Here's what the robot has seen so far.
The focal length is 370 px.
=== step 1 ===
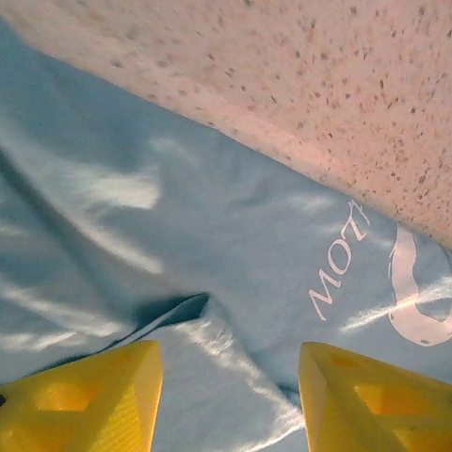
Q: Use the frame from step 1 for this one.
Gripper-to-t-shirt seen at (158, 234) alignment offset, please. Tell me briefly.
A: Move 2.8 cm left and 0.5 cm up.
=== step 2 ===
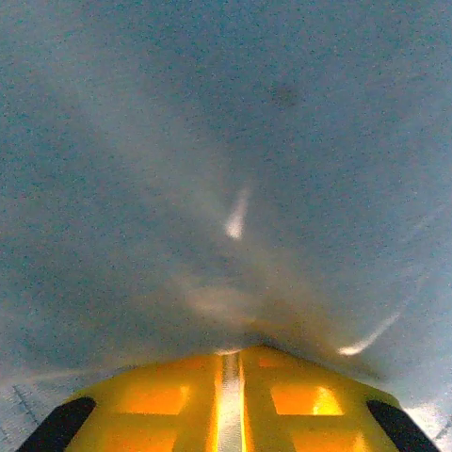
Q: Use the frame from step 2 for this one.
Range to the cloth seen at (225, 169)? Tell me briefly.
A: It's about 6.4 cm away.
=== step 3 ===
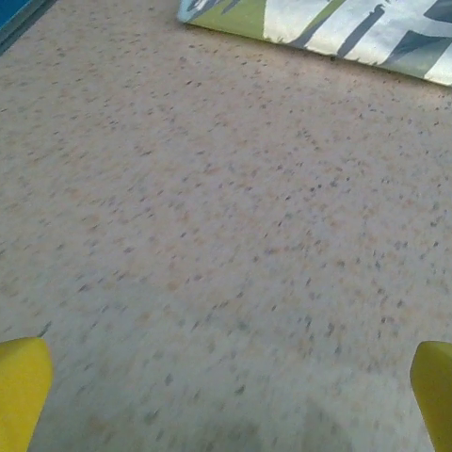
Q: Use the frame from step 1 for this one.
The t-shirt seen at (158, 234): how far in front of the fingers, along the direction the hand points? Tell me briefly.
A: About 5.8 cm along the axis.
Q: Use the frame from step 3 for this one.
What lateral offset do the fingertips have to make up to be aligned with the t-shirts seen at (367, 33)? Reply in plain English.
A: 8.7 cm right to line up with the t-shirts seen at (367, 33).
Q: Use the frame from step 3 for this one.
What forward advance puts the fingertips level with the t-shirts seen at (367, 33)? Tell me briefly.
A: Roughly 20.0 cm ahead of the tips.
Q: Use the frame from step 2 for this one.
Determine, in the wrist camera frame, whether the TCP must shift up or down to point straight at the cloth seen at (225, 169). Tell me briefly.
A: Up, in the image.
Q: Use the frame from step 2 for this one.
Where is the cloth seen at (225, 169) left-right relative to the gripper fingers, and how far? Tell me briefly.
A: My estimate is 0.1 cm left.
